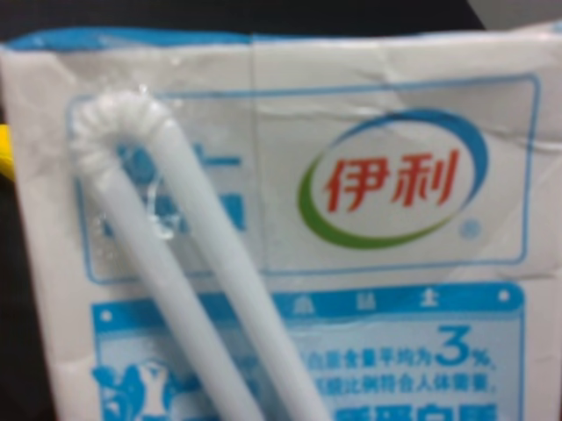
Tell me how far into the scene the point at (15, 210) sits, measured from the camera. 12.7 in, roughly.
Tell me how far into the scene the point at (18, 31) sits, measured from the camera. 14.9 in, roughly.
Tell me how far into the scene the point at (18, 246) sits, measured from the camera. 12.5 in, roughly.
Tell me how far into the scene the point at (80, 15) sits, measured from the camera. 15.8 in, roughly.
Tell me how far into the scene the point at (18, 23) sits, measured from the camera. 14.9 in, roughly.
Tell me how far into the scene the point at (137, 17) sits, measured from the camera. 16.2 in, roughly.
